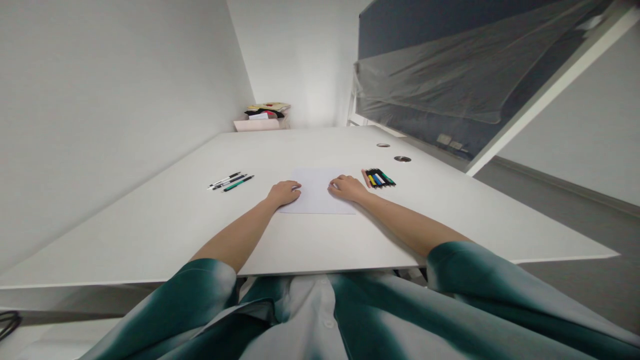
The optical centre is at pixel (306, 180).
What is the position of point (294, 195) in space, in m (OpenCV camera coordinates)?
(-0.036, 0.058, 0.466)

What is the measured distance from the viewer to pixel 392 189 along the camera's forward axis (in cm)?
50.5

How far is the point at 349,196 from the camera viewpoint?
434 millimetres

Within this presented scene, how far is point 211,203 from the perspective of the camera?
1.536 feet

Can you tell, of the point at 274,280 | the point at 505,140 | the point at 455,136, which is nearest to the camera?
the point at 274,280

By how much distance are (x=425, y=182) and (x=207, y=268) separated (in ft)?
2.117

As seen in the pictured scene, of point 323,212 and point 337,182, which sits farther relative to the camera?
point 337,182

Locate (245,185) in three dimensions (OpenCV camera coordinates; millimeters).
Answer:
(-220, 23, 566)

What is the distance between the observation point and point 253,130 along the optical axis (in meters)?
1.514

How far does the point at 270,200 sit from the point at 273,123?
1.364 m

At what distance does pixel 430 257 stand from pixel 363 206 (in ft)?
0.566

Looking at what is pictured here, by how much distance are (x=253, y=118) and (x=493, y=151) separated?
1877 millimetres

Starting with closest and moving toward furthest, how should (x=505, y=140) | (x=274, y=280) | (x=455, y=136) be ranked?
(x=274, y=280), (x=505, y=140), (x=455, y=136)

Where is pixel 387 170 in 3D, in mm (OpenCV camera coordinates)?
(315, -54, 606)

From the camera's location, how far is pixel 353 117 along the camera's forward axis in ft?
6.109

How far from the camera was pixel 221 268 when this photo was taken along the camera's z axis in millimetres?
251

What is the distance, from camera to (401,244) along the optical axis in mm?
321

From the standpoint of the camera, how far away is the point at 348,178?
49.9 centimetres

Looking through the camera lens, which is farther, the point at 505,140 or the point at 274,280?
the point at 505,140

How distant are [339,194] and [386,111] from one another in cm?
117.4

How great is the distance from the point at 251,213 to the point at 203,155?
2.190 ft

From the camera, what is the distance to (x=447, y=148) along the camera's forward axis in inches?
30.15
